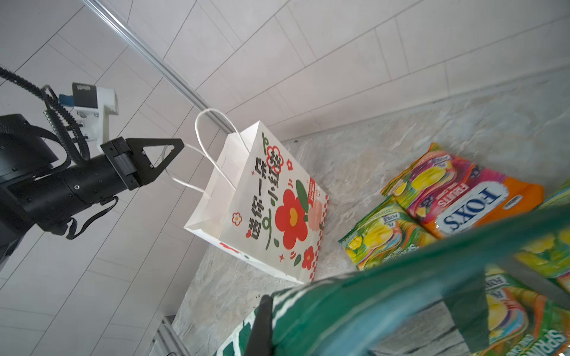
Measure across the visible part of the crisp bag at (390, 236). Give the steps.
Real size ≈ 12.4 cm
Opposite edges: (356, 265), (412, 218)
Size in pixels = √((412 − 356)² + (265 − 218)²) = 73 px
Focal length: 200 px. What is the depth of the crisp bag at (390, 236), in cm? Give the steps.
Distance = focal length × real size / size in pixels = 200 × 12.4 / 73 = 34.0 cm
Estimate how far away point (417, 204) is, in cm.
34.4
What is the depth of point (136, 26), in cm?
62.9
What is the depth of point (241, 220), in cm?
30.0
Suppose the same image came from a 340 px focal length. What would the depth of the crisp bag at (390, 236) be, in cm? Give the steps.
Distance = focal length × real size / size in pixels = 340 × 12.4 / 73 = 57.8 cm
